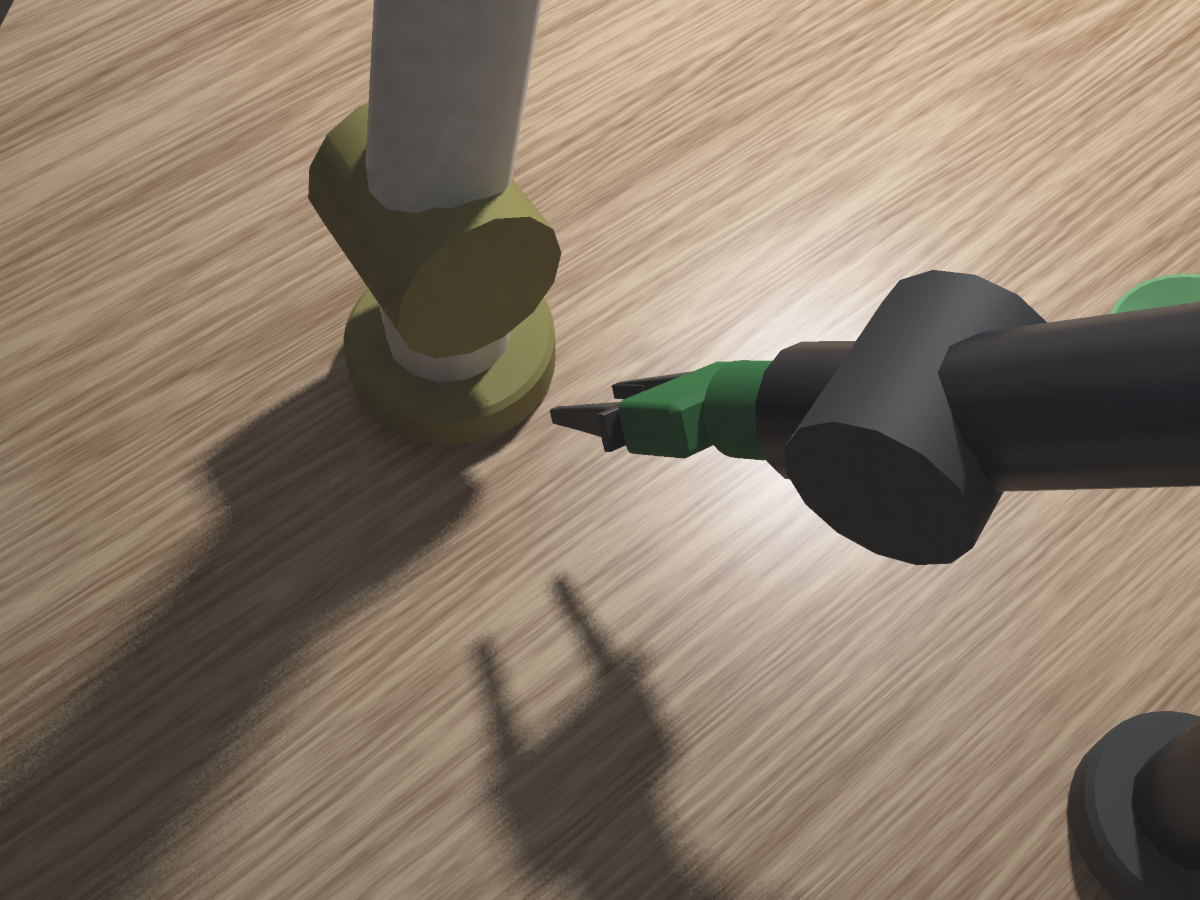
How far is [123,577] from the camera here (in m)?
0.79

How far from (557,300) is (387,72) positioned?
29.1 centimetres

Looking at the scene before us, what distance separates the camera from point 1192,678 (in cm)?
75.9

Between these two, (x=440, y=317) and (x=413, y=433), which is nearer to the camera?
(x=440, y=317)

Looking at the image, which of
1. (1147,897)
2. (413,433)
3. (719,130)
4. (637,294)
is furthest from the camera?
(719,130)

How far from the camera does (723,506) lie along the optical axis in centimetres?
81.8

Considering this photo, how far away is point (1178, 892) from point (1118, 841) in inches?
1.46

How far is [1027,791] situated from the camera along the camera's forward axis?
28.37 inches

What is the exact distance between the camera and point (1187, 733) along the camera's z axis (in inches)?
24.86

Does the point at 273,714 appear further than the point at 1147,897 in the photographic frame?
Yes

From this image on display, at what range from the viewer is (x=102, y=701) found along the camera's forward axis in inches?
29.21

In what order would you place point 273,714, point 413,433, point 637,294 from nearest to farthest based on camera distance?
1. point 273,714
2. point 413,433
3. point 637,294

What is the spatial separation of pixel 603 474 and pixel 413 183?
244 millimetres

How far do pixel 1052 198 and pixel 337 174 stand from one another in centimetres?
56.0

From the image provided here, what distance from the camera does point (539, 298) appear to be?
770mm

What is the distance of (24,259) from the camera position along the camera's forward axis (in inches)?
36.26

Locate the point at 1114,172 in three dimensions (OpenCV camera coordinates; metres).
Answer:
(0.406, -0.219, 0.983)

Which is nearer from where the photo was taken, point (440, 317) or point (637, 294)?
point (440, 317)

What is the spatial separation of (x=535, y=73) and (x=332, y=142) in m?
0.34

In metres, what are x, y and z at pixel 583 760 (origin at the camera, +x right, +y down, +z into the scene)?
(-0.010, 0.181, 0.727)

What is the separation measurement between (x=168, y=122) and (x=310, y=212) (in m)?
0.16

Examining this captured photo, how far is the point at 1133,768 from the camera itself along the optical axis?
69.3 cm

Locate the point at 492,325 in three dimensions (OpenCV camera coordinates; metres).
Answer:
(-0.066, -0.076, 0.764)
